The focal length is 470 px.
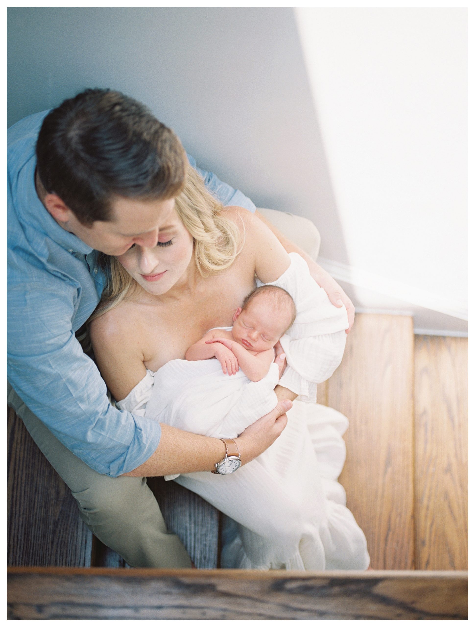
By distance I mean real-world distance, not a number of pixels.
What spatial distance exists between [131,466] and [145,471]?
0.12 ft

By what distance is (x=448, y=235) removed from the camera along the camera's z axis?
4.46 ft

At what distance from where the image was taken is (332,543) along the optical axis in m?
1.25

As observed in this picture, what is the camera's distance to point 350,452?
165cm

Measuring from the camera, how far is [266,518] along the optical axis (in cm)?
110

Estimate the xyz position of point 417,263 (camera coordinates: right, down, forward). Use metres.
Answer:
(0.56, -0.16, 1.47)

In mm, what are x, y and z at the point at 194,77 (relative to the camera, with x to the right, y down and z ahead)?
(-89, -483, 971)

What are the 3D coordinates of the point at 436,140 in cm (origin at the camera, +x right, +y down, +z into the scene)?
(47, -41, 111)

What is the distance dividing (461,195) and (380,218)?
0.69 feet

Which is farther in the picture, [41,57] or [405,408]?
[405,408]

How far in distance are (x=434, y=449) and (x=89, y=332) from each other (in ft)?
4.25

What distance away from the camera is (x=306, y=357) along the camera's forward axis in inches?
45.1

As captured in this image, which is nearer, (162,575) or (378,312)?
(162,575)

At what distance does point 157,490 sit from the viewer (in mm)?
1186

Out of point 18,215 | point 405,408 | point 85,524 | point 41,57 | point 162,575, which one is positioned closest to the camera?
point 162,575

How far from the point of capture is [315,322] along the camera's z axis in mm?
1146

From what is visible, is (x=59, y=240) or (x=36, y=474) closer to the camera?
(x=59, y=240)

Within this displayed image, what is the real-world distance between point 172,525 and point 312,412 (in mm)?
589

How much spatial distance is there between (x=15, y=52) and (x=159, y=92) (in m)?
0.28

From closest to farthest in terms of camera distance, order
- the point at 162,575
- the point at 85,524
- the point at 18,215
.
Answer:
the point at 162,575 < the point at 18,215 < the point at 85,524

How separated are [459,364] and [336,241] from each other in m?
0.79

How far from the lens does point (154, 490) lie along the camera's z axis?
1184mm

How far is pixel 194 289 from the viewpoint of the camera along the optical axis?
113 centimetres
